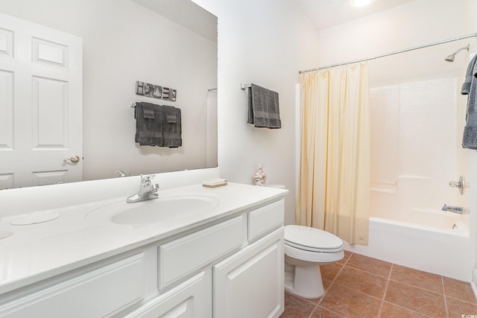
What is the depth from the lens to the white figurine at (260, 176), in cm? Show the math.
Opposite edges: (259, 164), (259, 185)
True size parallel to the image plane ≈ 17.0 cm
Apparent size = 185 − 164 = 21 px
Focal length ≈ 230 px
Depth = focal length × true size ÷ apparent size = 230 × 17.0 ÷ 21 = 186.2 cm
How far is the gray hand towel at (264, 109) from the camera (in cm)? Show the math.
Opposite edges: (259, 85), (259, 127)
True size parallel to the image plane ≈ 33.4 cm
Apparent size = 127 − 85 = 42 px
Depth = focal length × true size ÷ apparent size = 230 × 33.4 ÷ 42 = 182.9 cm
